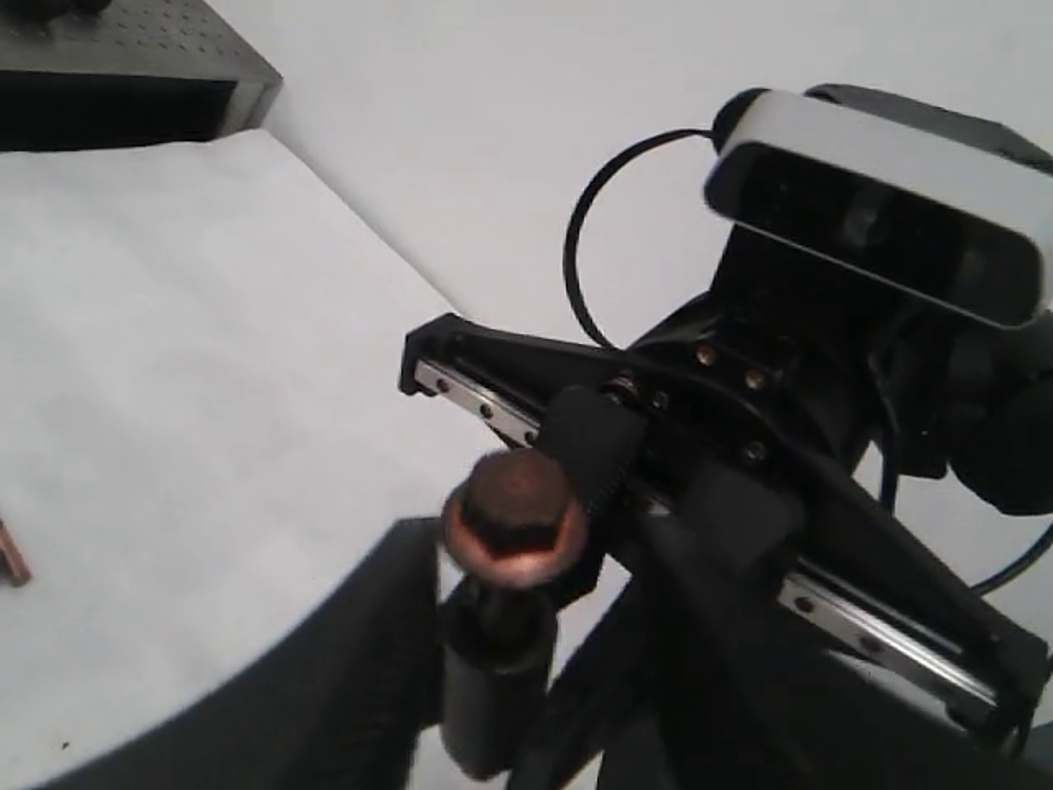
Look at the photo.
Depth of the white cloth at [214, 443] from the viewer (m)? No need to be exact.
0.53 m

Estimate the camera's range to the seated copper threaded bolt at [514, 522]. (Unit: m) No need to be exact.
0.10 m

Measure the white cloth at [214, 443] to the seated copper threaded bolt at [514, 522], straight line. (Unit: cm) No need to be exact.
48 cm

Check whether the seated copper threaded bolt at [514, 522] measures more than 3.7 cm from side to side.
no

